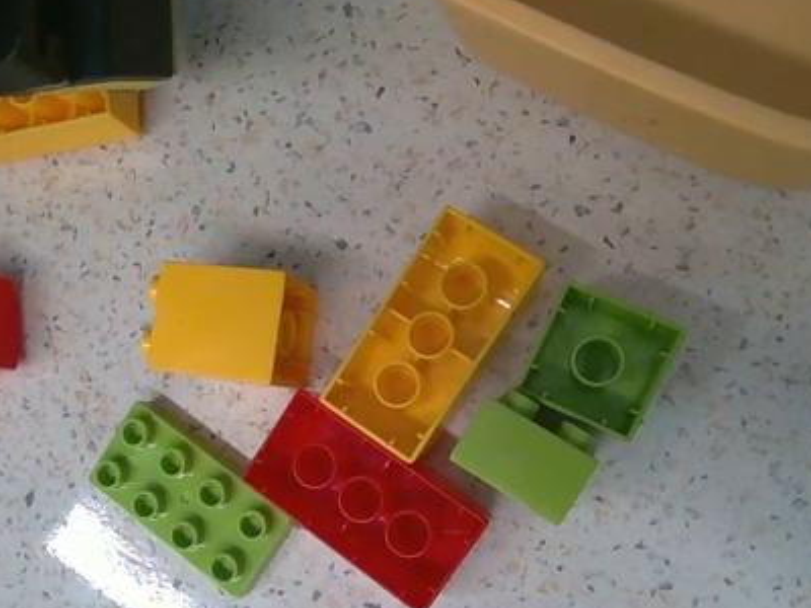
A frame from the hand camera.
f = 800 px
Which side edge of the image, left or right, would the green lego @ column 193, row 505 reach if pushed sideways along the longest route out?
Right.

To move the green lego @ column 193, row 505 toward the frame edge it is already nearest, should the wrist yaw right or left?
Right.

